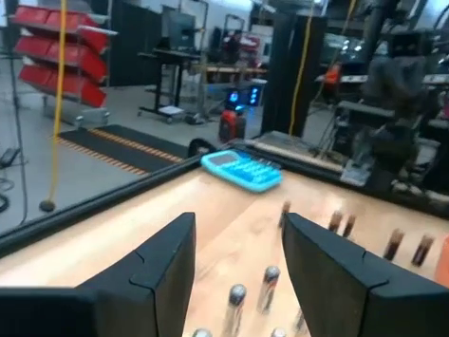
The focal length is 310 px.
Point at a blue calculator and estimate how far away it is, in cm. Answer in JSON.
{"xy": [253, 175], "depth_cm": 61.5}
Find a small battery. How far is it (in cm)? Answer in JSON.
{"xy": [426, 242], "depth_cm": 43.6}
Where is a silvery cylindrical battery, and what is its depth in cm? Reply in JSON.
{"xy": [272, 271], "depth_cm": 30.7}
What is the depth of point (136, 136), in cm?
368.9
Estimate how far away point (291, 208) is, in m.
0.56
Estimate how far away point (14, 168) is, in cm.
243.3
